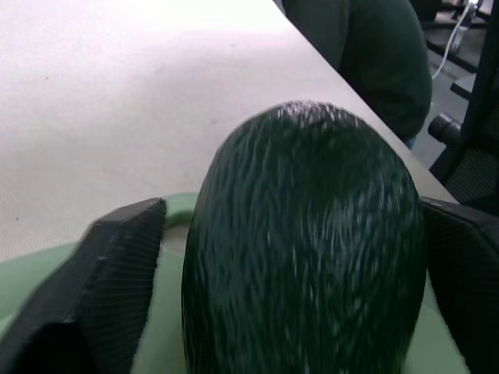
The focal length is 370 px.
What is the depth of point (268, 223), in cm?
7.0
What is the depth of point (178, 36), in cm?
31.4
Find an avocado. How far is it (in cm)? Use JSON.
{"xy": [304, 272], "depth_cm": 6.6}
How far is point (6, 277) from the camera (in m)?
0.112
